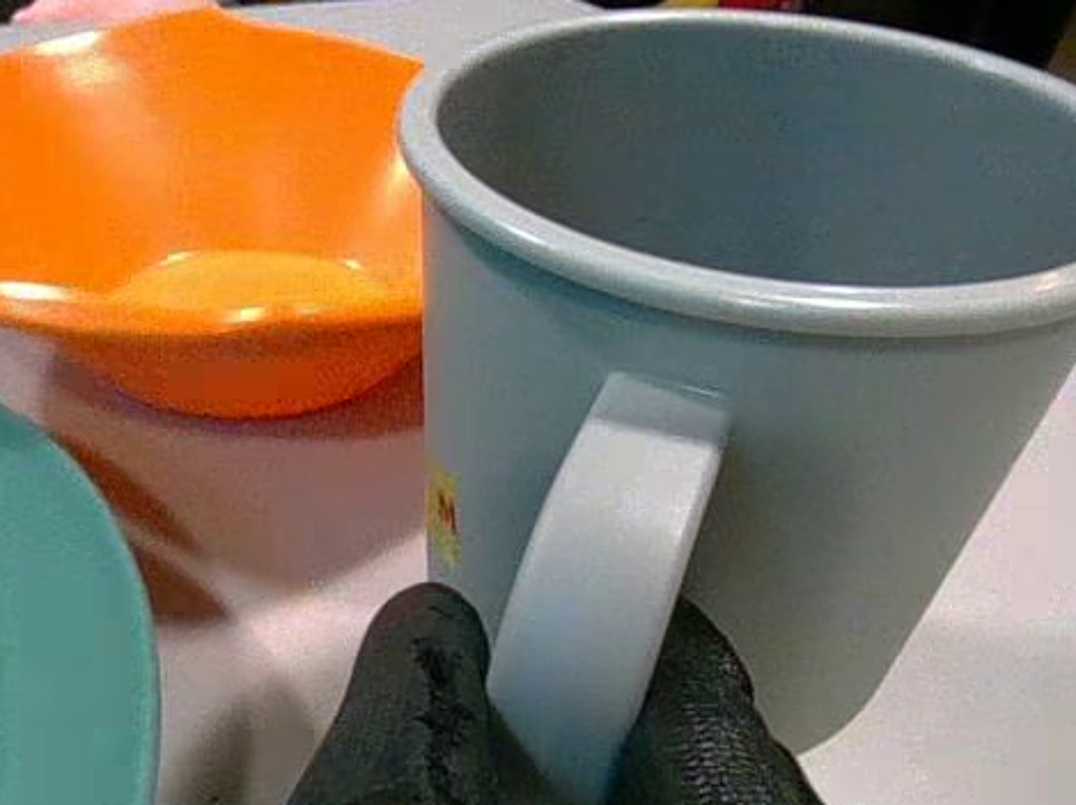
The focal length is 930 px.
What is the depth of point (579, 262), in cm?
7.7
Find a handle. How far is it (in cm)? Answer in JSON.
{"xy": [602, 569], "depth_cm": 6.7}
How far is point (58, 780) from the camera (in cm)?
12.8
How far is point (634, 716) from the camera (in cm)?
6.9
